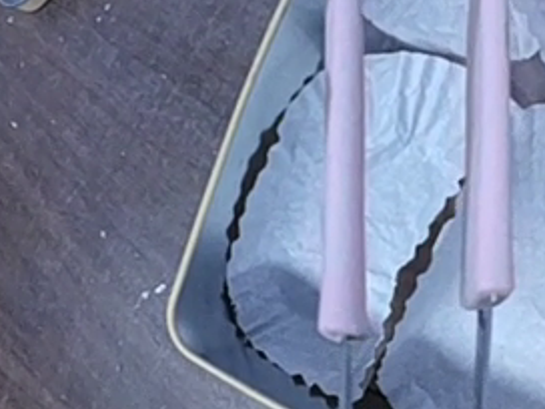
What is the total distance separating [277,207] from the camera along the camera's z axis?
0.199 meters

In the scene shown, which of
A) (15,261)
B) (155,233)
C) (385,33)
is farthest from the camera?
(15,261)

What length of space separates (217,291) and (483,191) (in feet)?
0.392

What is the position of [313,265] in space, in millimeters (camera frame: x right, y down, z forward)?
(12, 18, 204)

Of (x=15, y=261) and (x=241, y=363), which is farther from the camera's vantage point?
(x=15, y=261)

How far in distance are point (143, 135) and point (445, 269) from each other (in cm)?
12.1

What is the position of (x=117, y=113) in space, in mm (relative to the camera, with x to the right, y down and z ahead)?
(-59, -33, 252)

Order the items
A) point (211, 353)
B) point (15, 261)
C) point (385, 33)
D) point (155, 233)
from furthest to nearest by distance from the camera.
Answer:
point (15, 261) → point (155, 233) → point (385, 33) → point (211, 353)

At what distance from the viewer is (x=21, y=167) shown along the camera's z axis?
0.898ft

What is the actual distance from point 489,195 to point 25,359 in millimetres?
233

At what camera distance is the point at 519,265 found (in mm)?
178

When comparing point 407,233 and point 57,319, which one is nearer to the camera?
point 407,233

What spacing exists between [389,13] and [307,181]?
0.057 meters

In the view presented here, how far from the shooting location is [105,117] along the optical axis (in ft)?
0.834

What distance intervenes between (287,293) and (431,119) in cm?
6.8

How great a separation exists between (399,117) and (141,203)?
4.04 inches

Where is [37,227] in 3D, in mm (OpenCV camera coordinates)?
(-96, 11, 266)

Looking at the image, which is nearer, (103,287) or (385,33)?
(385,33)

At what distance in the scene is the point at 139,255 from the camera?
24.2 centimetres

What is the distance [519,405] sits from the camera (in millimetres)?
175

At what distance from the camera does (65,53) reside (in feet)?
0.879

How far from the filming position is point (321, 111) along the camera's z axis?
198mm

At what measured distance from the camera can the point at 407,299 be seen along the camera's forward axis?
0.602ft
